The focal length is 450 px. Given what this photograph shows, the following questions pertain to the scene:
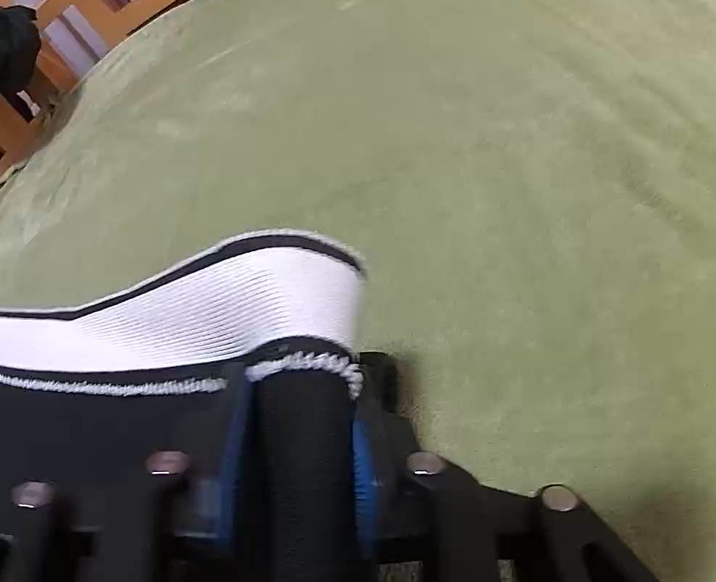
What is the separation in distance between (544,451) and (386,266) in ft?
0.355

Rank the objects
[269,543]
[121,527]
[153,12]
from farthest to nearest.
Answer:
[153,12] > [269,543] > [121,527]

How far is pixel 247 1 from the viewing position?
594 millimetres

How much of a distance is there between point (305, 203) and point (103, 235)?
218 mm

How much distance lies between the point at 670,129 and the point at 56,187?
0.678 metres

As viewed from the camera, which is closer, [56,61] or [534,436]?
[534,436]

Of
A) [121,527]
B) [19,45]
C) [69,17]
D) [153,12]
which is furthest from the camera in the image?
[69,17]

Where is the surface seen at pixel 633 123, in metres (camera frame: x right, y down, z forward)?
(0.146, -0.082, 0.188)

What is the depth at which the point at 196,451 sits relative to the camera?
3.37 inches

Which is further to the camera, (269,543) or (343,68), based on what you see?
(343,68)

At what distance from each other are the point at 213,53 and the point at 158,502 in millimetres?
597

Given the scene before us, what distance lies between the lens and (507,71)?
250 mm

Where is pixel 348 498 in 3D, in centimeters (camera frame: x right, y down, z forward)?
(-0.1, 4.6, 9.2)

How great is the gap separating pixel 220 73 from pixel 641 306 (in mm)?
481

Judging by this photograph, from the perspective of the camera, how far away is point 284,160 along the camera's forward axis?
11.46 inches

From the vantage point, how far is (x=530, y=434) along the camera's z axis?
0.138 m

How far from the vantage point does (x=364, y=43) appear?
0.346 meters

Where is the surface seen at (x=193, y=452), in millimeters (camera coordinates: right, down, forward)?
(-34, 35, 85)

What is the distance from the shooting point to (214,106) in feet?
1.322

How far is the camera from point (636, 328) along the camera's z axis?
14.0 centimetres

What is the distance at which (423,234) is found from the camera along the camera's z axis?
20.6cm

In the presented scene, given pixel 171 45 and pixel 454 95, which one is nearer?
pixel 454 95

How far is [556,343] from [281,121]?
0.262 m
